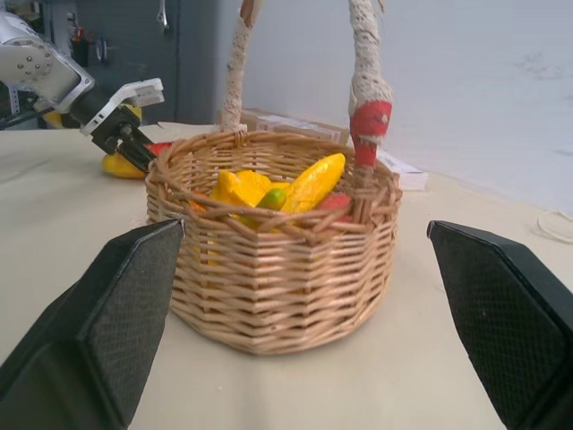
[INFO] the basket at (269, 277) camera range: 202 mm
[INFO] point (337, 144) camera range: 346 mm
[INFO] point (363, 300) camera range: 238 mm
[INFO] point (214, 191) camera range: 340 mm
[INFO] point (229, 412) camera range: 192 mm
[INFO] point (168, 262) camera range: 88 mm
